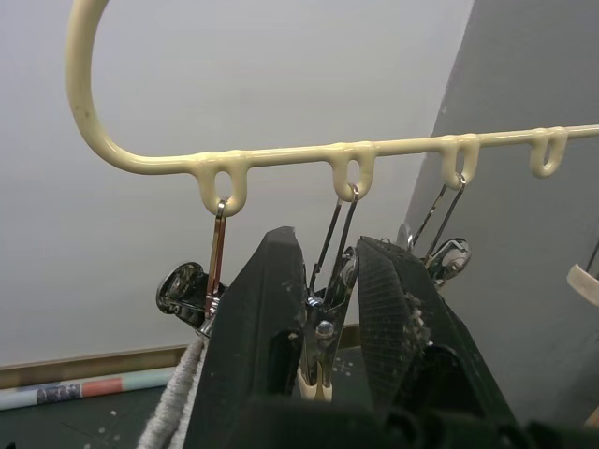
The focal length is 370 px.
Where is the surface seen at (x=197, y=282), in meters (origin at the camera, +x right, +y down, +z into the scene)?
(-0.034, 0.019, 0.120)

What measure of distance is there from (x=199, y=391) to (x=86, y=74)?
9.2 cm

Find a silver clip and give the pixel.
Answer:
[323,323]

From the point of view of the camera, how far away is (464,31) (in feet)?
2.630

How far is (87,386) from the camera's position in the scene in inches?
33.87

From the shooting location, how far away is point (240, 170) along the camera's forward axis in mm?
128

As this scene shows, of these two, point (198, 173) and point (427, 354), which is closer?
point (427, 354)

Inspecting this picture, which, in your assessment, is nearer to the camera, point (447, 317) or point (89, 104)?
point (447, 317)

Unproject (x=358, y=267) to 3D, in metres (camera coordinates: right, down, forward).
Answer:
(0.016, 0.012, 0.103)

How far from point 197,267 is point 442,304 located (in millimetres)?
82

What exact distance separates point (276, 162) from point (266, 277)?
70 millimetres

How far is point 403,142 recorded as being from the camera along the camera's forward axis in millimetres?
152

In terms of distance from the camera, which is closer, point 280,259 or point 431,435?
point 431,435

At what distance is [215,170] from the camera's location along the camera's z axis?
125mm

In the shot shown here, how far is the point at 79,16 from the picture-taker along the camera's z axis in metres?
0.100

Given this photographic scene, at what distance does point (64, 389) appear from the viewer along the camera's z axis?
0.846m

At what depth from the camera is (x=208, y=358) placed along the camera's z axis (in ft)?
0.208
